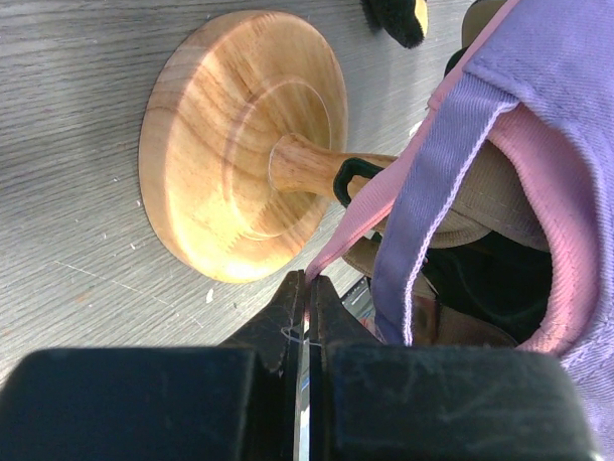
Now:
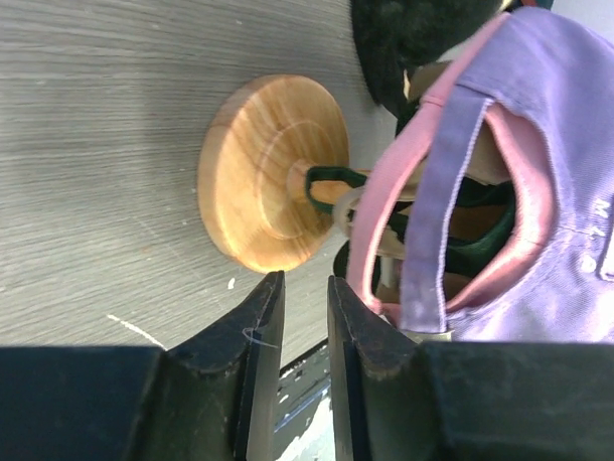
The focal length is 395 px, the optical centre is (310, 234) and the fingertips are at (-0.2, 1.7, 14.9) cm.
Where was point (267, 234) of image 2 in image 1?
[248, 239]
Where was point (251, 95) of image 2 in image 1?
[202, 56]
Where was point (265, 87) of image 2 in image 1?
[222, 39]
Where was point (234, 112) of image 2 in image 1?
[179, 87]
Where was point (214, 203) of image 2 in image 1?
[170, 222]
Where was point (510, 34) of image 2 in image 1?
out of view
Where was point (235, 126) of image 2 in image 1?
[183, 110]
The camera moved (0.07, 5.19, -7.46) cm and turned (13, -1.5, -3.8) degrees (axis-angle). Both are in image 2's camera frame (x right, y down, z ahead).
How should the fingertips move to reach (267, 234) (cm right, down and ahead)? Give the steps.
Same point in image 1: (248, 239)
Lens distortion: small
Without the rotation = (248, 239) rotated by (-13, 1.5, 3.8) degrees = (254, 326)
Parallax in y = 326 - 234 = 92 px
Pixels from centre = 326 - 234 = 92 px
Depth = (focal length * move down - pixels from centre * move ahead) / parallax = (395 * 5.19 - 92 * (-7.46)) / 92 = (2050.05 - (-686.32)) / 92 = 2736.37 / 92 = 29.7 cm
Right of the camera = (x - centre x) * depth / focal length = (267 - 310) * 29.7 / 395 = -3.2 cm
Down from the camera = (y - centre y) * depth / focal length = (234 - 234) * 29.7 / 395 = 0.0 cm
From the fingertips = (right, down, depth) - fingertips = (-3.2, 0.0, 29.7) - (-0.2, 1.7, 14.9) = (-3.0, -1.7, 14.8) cm
Between the fingers? no
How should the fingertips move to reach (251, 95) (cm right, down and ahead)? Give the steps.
Same point in image 1: (202, 56)
Lens distortion: small
Without the rotation = (202, 56) rotated by (-13, 1.5, 3.8) degrees = (229, 150)
Parallax in y = 150 - 95 = 55 px
Pixels from centre = 150 - 234 = -84 px
Depth = (focal length * move down - pixels from centre * move ahead) / parallax = (395 * 5.19 - (-84) * (-7.46)) / 55 = (2050.05 - 626.64) / 55 = 1423.41 / 55 = 25.9 cm
Right of the camera = (x - centre x) * depth / focal length = (251 - 310) * 25.9 / 395 = -3.9 cm
Down from the camera = (y - centre y) * depth / focal length = (95 - 234) * 25.9 / 395 = -9.1 cm
From the fingertips = (right, down, depth) - fingertips = (-3.9, -9.1, 25.9) - (-0.2, 1.7, 14.9) = (-3.7, -10.8, 11.0) cm
Between the fingers? no
